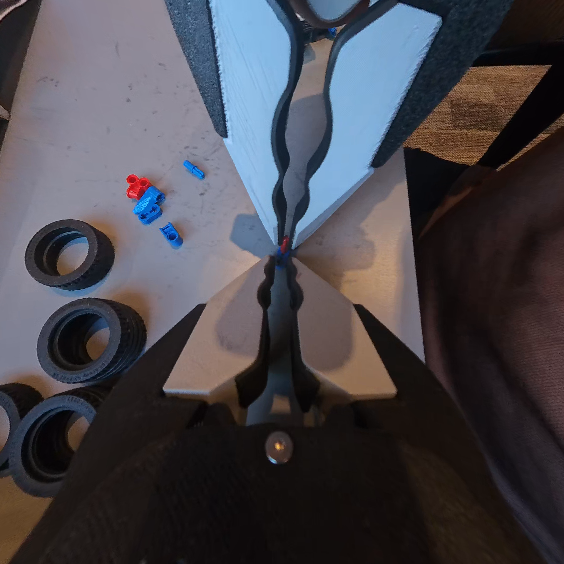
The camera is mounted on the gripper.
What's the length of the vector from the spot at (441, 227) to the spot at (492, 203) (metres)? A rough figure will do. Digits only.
0.04

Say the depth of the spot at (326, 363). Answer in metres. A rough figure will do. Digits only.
0.07

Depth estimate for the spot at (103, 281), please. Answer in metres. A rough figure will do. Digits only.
0.15

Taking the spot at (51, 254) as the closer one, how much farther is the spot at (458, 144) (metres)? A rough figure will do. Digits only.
0.85

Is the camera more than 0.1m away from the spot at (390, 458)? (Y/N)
N

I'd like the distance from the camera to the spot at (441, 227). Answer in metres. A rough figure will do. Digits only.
0.20

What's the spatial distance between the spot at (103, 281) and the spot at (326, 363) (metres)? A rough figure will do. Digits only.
0.15

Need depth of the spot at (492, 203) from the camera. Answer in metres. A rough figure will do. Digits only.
0.16

